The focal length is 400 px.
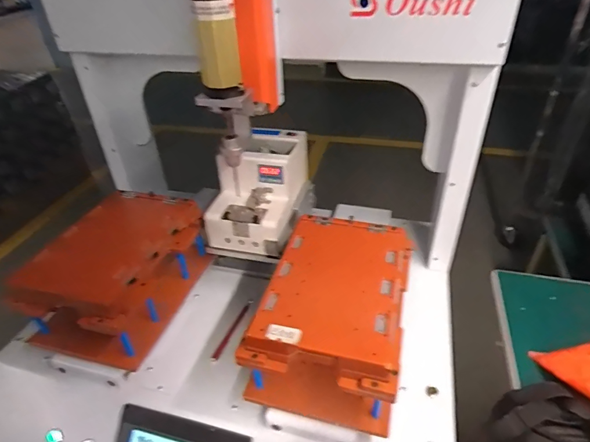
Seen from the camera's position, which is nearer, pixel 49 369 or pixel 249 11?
pixel 249 11

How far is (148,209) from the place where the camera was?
0.67m

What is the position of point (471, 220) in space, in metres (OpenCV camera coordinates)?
(0.844, -0.004, 1.900)

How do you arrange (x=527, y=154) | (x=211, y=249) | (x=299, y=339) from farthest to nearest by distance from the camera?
(x=527, y=154) > (x=211, y=249) > (x=299, y=339)

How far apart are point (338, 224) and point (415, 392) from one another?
10.59 inches

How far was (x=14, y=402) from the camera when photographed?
2.054 ft

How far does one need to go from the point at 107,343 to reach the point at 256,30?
0.49 m

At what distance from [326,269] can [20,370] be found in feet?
1.69

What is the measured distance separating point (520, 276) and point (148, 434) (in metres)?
0.66

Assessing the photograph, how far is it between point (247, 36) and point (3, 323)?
1.69 metres

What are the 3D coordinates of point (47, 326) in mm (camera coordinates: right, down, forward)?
(-384, 164, 617)

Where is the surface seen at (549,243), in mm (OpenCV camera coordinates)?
(830, 73, 1301)

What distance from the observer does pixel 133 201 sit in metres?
0.69

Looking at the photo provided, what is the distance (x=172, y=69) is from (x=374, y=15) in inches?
14.40

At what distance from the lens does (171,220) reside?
64.9 cm

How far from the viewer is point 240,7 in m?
0.48

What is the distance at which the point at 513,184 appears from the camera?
6.297 ft

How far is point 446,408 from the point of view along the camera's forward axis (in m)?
0.55

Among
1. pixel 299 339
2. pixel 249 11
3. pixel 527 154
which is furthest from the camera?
pixel 527 154

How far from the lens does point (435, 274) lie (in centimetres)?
76.0

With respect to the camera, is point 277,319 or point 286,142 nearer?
point 277,319

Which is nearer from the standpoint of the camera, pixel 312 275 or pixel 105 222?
pixel 312 275

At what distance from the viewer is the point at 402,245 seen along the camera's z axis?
0.60 m
